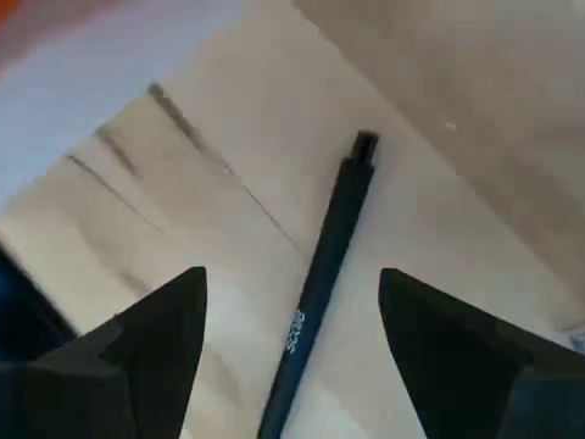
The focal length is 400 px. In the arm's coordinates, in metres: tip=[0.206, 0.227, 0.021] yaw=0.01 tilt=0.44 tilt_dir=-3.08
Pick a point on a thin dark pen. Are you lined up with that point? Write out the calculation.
Thin dark pen: at (321, 294)
Spot straight below the gripper: (327, 247)
Gap right in the picture ≈ -0.001 m
Gap up in the picture ≈ -0.018 m
Picture right, in the arm's axes = (cos(yaw), sin(yaw)) = (cos(0.01), sin(0.01)) = (1.000, 0.010)
Picture up, in the arm's axes = (-sin(yaw), cos(yaw)) = (-0.010, 1.000)
Move = gap right * picture right + gap up * picture up = -0.001 * (1.000, 0.010) + (-0.018) * (-0.010, 1.000) = (-0.001, -0.018) m
Target = tip + move = (0.206, 0.227) + (-0.001, -0.018) = (0.205, 0.209) m
Distance to move = sqrt((-0.001)^2 + (-0.018)^2) = 0.018 m
Lined up (within 0.02 m)? 0.018 < 0.02, so yes
